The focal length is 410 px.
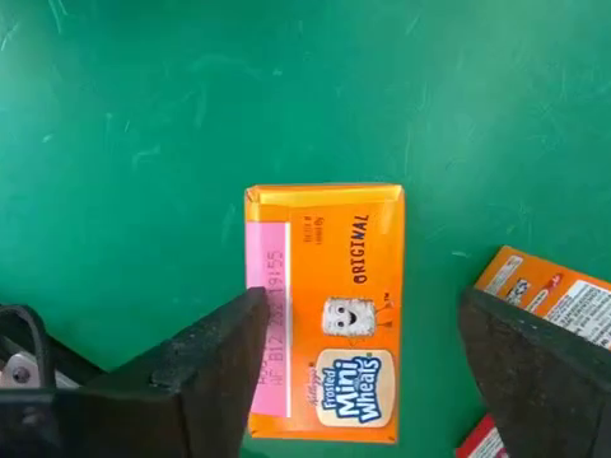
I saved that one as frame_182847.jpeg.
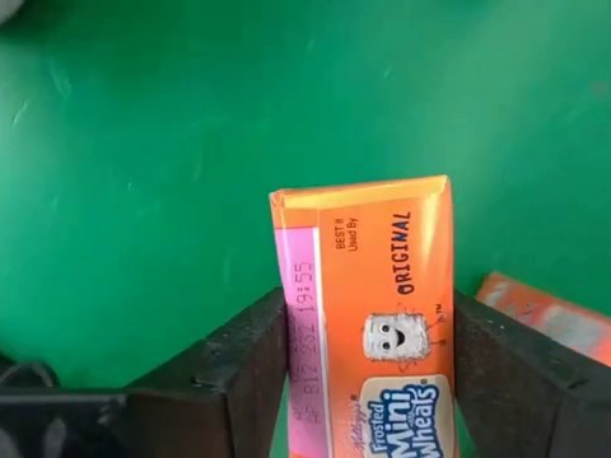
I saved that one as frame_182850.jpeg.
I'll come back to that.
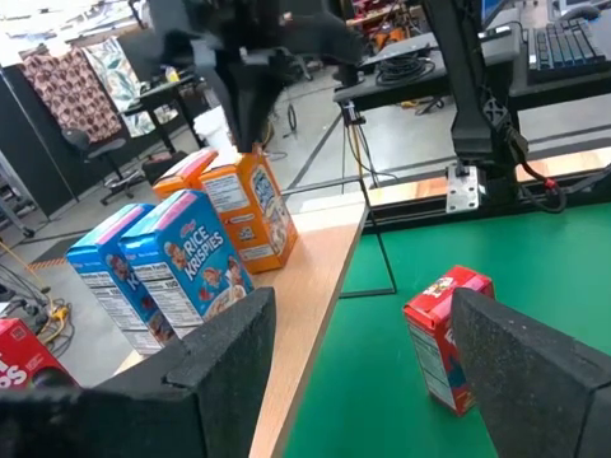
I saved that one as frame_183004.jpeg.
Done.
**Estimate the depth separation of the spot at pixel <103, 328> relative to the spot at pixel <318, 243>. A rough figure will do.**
Depth difference is 2021mm.

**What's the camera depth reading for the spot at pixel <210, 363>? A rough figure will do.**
Depth: 66mm.

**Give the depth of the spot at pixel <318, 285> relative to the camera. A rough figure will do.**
Depth: 390mm.

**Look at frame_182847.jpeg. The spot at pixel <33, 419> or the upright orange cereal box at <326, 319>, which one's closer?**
I'd say the spot at pixel <33, 419>.

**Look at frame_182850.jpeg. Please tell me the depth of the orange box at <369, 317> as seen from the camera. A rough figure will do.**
Around 91mm.

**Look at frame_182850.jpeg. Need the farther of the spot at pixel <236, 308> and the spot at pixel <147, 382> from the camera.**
It's the spot at pixel <236, 308>.

